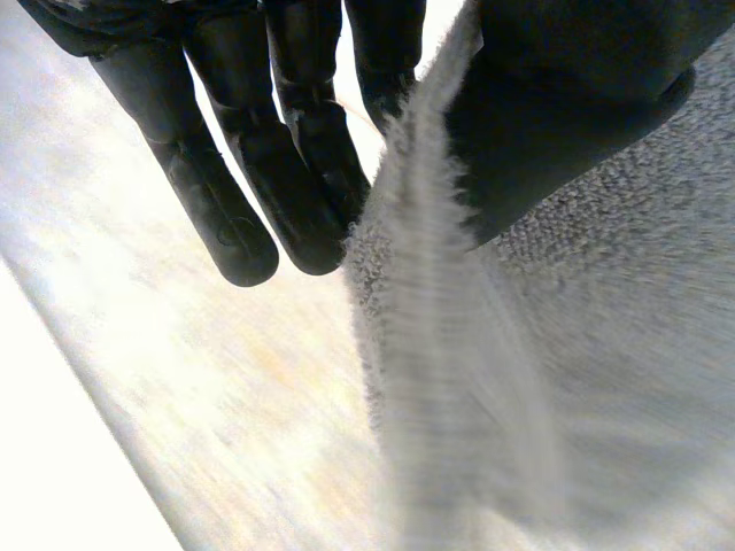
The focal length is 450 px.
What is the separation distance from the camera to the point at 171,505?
560 mm

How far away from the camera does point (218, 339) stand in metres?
0.610

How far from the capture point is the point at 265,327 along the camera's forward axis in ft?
1.972

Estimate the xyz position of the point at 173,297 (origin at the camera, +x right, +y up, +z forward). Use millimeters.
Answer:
(-277, -26, 640)

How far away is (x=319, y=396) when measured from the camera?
0.563 m

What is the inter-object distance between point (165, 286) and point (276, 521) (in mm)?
352

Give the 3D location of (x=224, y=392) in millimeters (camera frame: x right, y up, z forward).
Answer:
(-188, -147, 587)

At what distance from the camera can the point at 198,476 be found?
56.3 cm

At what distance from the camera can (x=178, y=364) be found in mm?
610

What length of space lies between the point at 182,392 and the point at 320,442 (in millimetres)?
204

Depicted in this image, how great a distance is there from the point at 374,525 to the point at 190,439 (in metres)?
0.258

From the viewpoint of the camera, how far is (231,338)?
0.606 m

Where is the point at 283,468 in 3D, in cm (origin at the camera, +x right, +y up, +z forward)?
(-10.4, -23.1, 54.6)

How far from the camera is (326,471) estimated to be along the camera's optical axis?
1.759ft

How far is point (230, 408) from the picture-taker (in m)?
0.580

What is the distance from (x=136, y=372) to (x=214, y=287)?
0.158 meters
